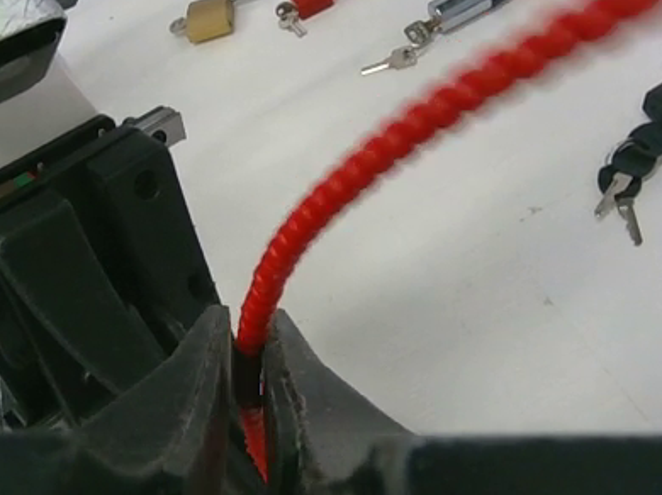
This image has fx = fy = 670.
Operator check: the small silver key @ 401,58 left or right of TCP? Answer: Confirmed: right.
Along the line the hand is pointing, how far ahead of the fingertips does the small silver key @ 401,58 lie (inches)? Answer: 13.3 in in the pointing direction.
